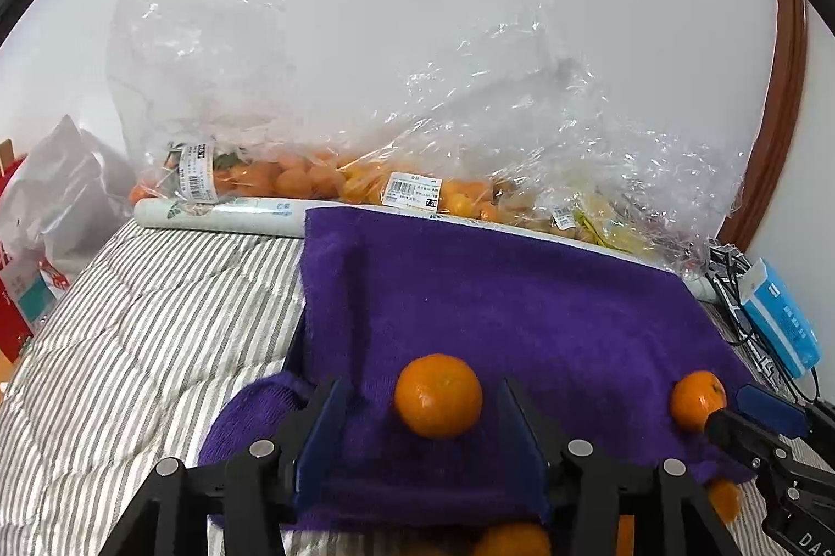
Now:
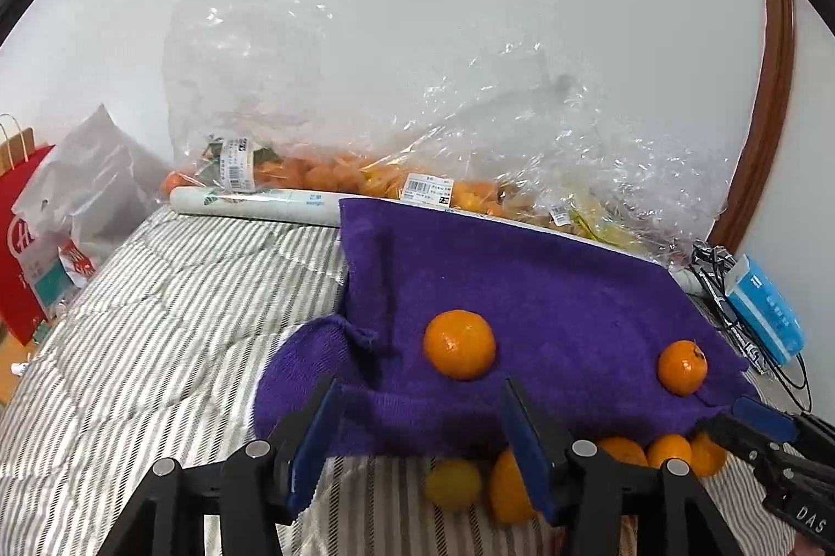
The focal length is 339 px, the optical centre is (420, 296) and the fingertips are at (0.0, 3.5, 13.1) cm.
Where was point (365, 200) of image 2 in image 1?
[336, 209]
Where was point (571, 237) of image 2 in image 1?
[575, 245]
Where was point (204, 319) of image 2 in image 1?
[158, 358]
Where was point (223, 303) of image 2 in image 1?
[179, 337]
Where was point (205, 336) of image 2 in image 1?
[159, 378]
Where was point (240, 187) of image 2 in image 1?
[202, 198]
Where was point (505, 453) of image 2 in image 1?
[488, 532]
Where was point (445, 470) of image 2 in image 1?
[414, 555]
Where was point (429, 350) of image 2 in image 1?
[401, 406]
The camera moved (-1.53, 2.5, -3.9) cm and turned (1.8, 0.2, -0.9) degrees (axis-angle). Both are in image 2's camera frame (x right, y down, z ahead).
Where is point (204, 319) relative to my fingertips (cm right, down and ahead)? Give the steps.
Same point in image 1: (158, 358)
Lens distortion: too large to triangulate
Depth by eye ≈ 19.8 cm
Right of the camera ≈ -14.9 cm
Down from the camera ≈ 1.6 cm
Offset = (right, down, depth) − fingertips = (-14.9, 1.6, 19.8) − (0.0, 3.5, 13.1) = (-14.9, -1.9, 6.7) cm
Between the fingers? no
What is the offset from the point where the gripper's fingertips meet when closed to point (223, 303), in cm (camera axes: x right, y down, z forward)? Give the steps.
Same point in image 1: (179, 337)
Lens distortion: too large to triangulate
Depth by eye ≈ 21.3 cm
Right of the camera ≈ -14.1 cm
Down from the camera ≈ 0.5 cm
Offset = (right, down, depth) − fingertips = (-14.1, 0.5, 21.3) − (0.0, 3.5, 13.1) = (-14.1, -3.0, 8.2) cm
Between the fingers? no
